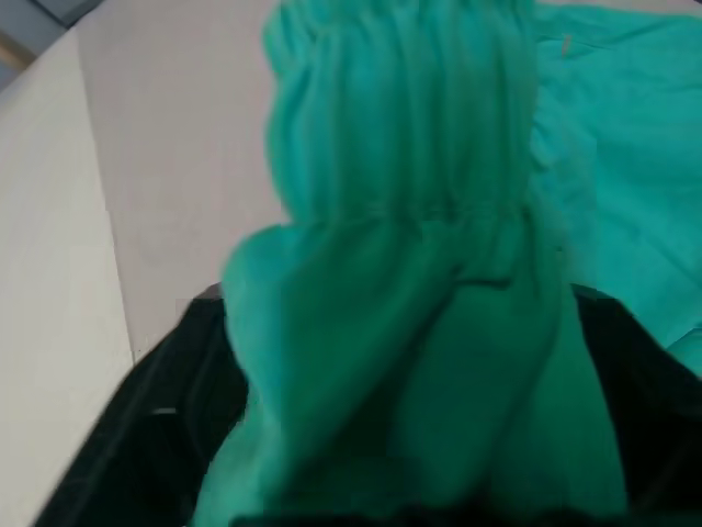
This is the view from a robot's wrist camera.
Q: How far are pixel 548,309 and pixel 349,76 from each other in millimetres?
A: Approximately 46 mm
Q: the depth at pixel 609,376 in millimetres?
A: Approximately 67 mm
Q: Is pixel 349,76 more distant from the camera than 100 mm? Return a boolean.
A: False
Q: Pixel 364,53 or pixel 119,253: which one is nearer the camera?
A: Pixel 364,53
Q: From the camera, how far is pixel 109,315 in millimetres?
A: Approximately 302 mm
